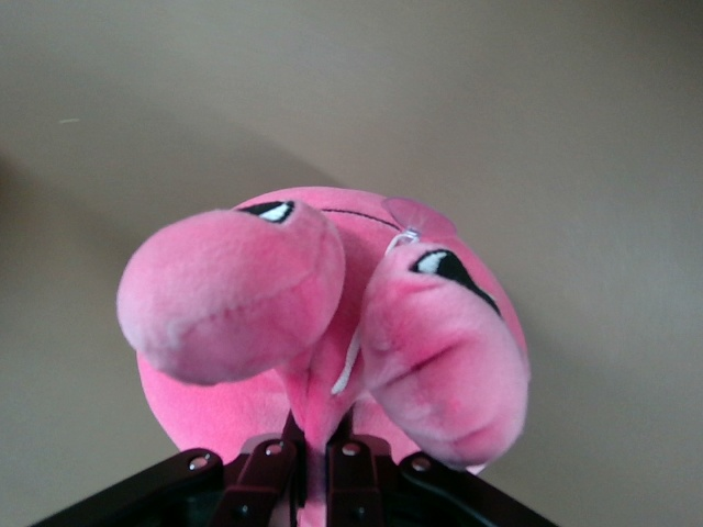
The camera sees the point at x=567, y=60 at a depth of 10.8 in.
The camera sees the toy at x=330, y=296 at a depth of 4.0 in.
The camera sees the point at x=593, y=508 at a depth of 13.7 in.
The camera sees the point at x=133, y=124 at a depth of 11.9 in.
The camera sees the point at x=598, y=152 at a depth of 11.3 in.
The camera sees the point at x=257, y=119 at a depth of 11.6 in.
